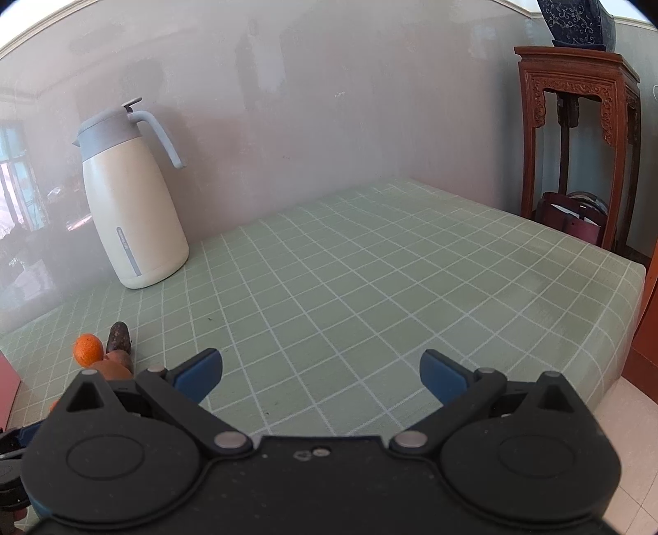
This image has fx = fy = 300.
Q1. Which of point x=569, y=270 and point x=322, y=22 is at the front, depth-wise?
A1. Point x=569, y=270

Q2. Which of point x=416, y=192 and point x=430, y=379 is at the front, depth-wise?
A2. Point x=430, y=379

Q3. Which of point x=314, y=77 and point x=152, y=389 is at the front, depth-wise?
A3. Point x=152, y=389

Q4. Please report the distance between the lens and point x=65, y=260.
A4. 428 mm

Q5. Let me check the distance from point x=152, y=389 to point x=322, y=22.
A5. 649 mm

